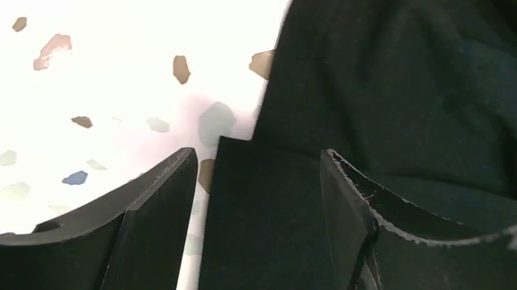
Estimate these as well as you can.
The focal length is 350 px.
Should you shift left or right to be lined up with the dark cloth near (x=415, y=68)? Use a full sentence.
With respect to the fingers, the dark cloth near (x=415, y=68) is located on the right.
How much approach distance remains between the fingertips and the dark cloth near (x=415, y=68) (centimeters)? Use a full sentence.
In the pointing direction, the distance still to close between the jaws and the dark cloth near (x=415, y=68) is 5.1 cm.
